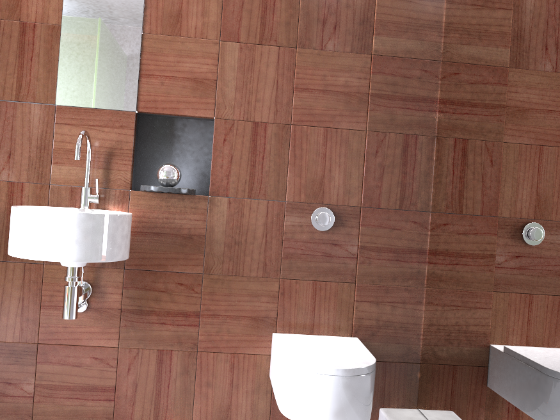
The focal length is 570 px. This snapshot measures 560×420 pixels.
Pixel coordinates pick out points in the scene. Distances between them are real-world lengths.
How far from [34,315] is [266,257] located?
0.95 meters

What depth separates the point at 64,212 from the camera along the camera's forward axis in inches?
73.1

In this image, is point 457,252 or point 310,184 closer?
point 457,252

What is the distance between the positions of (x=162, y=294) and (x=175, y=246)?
0.20 metres

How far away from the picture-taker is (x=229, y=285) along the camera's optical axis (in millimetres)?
2325

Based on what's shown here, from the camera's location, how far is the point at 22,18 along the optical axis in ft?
7.30

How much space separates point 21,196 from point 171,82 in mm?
747

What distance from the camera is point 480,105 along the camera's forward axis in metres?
1.98

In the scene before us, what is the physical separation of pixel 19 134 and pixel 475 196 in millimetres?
1749

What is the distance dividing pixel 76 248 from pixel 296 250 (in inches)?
34.6

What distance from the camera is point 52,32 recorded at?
2.24 metres

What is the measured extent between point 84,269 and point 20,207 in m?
0.45

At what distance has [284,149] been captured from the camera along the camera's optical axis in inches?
92.0

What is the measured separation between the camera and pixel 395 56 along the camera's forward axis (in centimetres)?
236

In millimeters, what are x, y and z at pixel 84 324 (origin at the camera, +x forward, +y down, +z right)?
(2273, 460, -782)

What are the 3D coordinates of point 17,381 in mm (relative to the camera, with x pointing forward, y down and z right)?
(2254, 679, -1042)

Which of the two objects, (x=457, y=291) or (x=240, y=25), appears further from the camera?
(x=240, y=25)

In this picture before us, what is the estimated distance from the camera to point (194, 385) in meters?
2.32

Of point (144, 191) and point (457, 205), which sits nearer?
point (457, 205)

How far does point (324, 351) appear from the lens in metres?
2.02

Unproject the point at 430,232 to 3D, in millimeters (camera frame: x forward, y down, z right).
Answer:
(2378, 94, 627)
